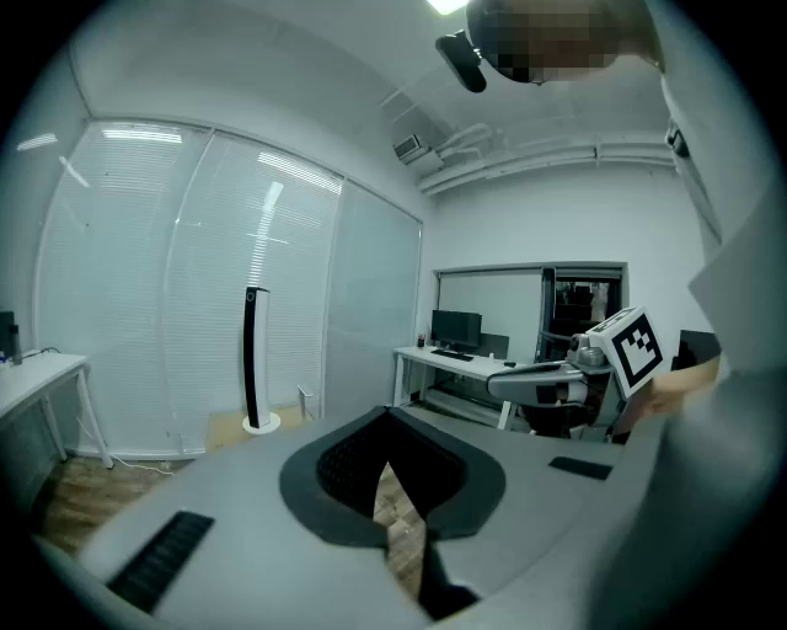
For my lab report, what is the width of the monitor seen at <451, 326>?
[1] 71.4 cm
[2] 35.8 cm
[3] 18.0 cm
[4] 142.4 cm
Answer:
2
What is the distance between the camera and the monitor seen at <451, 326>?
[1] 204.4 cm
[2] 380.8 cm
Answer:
1
